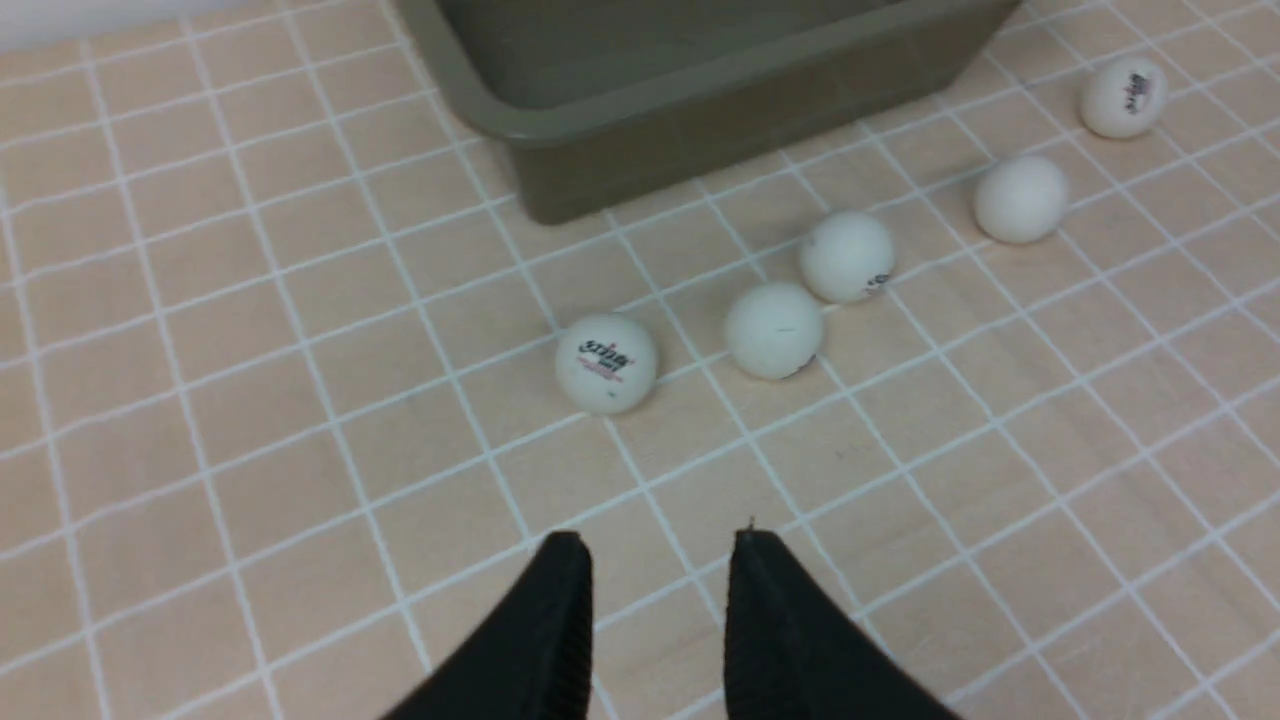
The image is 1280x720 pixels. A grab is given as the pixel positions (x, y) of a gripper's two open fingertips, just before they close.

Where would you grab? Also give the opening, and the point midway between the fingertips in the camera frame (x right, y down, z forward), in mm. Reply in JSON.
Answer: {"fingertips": [[948, 189], [1069, 250]], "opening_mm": 61, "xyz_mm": [169, -71, 420]}

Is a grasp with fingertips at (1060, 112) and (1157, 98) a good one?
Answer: Yes

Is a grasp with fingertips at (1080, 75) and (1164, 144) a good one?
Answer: Yes

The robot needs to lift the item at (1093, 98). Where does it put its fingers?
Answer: [[1061, 85], [1168, 138]]

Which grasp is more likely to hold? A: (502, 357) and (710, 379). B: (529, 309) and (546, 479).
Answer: A

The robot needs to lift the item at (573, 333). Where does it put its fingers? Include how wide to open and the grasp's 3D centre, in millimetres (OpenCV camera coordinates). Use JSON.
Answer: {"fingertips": [[528, 375], [682, 392]], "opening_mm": 60, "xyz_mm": [-14, 5, 350]}

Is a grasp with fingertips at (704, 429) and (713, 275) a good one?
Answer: No

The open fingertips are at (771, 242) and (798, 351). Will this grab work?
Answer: No

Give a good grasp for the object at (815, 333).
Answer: [[697, 326], [836, 375]]

